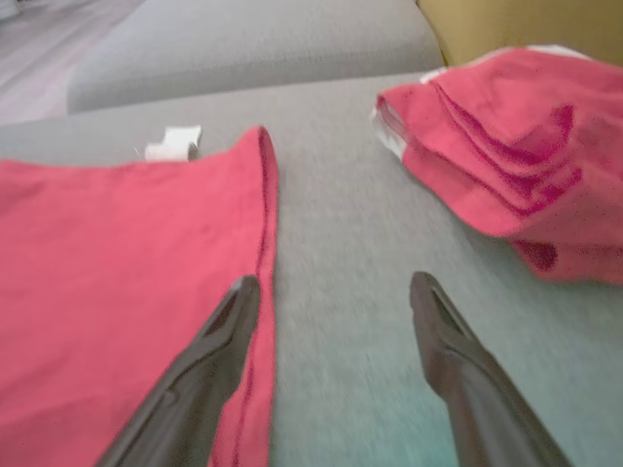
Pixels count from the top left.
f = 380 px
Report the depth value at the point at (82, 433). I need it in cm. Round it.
~12 centimetres
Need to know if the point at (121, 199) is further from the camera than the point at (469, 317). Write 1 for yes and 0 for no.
1
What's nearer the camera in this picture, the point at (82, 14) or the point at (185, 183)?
the point at (185, 183)
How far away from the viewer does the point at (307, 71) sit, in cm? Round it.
~50 centimetres
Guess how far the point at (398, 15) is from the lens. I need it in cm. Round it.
~55 centimetres
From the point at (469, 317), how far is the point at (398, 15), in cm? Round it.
~54 centimetres
